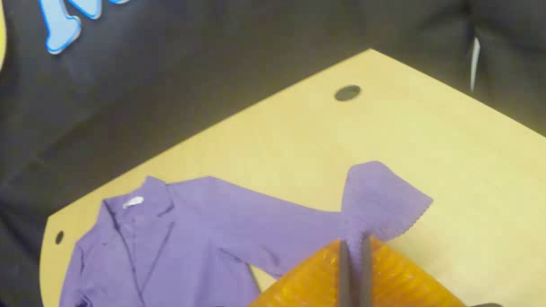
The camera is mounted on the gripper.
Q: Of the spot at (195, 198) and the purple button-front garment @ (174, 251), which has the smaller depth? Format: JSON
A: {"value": "purple button-front garment @ (174, 251)"}
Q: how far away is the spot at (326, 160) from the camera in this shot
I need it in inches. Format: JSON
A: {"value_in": 15.8}
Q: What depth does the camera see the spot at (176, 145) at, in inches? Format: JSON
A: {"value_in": 25.7}
